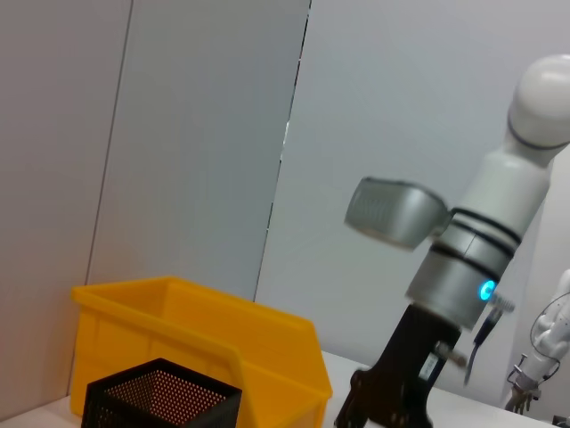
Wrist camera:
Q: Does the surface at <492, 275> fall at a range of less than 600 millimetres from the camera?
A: yep
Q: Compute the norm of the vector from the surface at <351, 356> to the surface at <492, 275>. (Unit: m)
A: approx 0.460 metres
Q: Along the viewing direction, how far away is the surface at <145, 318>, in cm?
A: 45.5 centimetres from the camera.
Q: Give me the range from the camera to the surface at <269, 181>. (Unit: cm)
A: It's roughly 86.7 centimetres from the lens.
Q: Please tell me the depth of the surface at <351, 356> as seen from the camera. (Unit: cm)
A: I'd estimate 85.7 centimetres.
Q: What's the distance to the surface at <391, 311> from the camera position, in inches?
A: 32.9 inches or so.
